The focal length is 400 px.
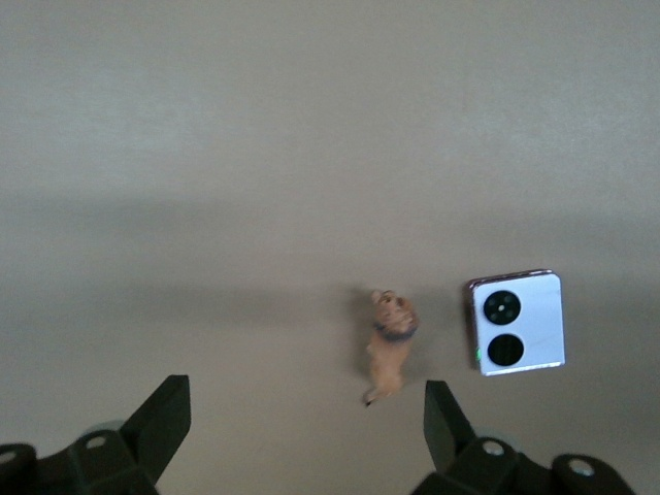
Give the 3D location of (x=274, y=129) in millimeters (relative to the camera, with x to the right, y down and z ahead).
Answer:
(-49, -102, 332)

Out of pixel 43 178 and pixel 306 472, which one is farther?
pixel 306 472

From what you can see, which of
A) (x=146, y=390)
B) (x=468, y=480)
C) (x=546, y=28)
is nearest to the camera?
(x=468, y=480)

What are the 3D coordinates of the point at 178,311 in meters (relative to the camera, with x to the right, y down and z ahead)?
(-0.142, 0.055, 0.367)

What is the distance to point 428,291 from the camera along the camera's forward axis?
0.35 meters

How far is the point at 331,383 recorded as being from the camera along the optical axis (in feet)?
1.23

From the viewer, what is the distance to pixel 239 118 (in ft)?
1.09

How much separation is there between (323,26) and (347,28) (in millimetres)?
19

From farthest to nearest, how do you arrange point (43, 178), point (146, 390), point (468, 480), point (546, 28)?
point (146, 390) > point (43, 178) > point (546, 28) > point (468, 480)

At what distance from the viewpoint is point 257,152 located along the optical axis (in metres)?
0.34

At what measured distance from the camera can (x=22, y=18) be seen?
32.3 cm

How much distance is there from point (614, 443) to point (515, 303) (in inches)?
7.07

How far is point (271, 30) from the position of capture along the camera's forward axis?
0.32 m

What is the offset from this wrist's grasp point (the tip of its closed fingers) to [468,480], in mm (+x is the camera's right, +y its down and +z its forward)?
(41, -10, -73)

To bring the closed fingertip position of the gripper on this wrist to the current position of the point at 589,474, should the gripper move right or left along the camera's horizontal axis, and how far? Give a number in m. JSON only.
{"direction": "right", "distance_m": 0.070}

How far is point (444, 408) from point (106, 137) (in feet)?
1.13

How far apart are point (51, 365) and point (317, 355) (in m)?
0.26

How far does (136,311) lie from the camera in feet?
1.21

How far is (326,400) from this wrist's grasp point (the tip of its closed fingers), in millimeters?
228

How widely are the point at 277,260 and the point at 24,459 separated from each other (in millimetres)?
259

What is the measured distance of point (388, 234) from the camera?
0.34 metres

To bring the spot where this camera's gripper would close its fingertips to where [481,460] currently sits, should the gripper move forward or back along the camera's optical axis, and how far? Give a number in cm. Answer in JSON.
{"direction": "back", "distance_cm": 6.4}

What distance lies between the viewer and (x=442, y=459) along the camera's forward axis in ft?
0.41

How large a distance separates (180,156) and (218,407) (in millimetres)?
237

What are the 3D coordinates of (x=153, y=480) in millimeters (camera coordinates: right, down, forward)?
(-55, 70, 122)

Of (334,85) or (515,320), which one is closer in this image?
(334,85)
